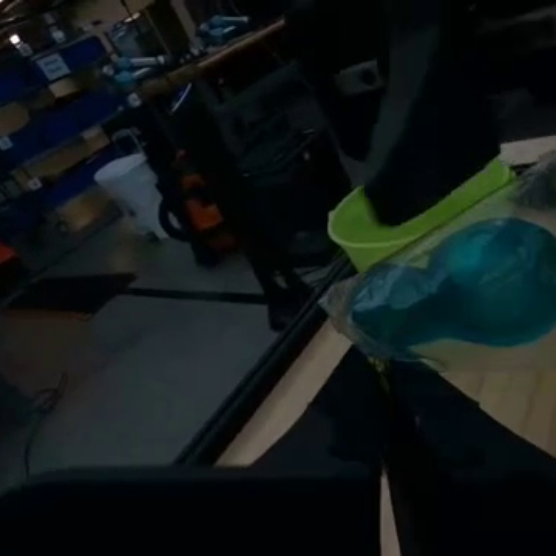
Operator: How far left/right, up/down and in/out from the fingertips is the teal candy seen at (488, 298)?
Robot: 1.5 cm right, 2.4 cm up and 1.7 cm back to reach the teal candy seen at (488, 298).
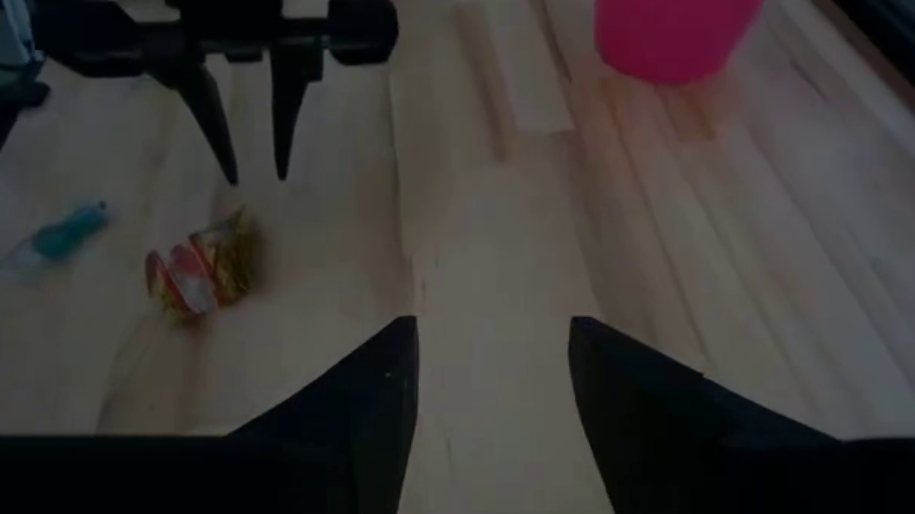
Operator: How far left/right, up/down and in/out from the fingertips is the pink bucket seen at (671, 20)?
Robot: 14.0 cm right, 8.7 cm up and 27.5 cm forward to reach the pink bucket.
